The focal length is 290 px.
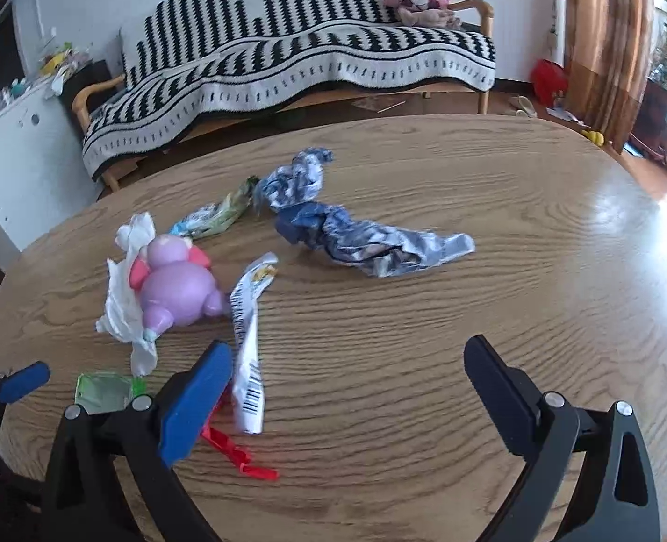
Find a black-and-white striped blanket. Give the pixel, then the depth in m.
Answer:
(300, 63), 0.702 m

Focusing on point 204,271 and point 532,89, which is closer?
point 204,271

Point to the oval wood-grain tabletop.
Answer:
(488,330)

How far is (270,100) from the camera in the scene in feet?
2.534

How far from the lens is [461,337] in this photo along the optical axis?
14.8 cm

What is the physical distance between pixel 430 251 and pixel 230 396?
0.146 m

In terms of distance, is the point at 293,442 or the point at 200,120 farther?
the point at 200,120

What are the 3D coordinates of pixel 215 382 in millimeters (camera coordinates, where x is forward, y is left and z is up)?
(92, 43, -40)

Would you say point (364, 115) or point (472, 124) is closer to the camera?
point (472, 124)

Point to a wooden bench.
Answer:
(486,23)

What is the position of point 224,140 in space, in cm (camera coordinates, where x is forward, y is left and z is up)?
(126.9, 56.1, 64.9)

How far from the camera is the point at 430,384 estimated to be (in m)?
0.136

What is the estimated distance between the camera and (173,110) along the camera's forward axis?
2.376 feet

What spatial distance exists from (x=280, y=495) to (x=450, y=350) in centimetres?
12.0

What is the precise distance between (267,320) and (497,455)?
153 mm

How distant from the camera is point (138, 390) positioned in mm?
142

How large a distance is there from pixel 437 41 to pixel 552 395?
1.040 meters

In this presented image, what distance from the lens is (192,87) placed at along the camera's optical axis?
2.273ft

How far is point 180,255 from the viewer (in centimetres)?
16.9

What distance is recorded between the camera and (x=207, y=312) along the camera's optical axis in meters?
0.162
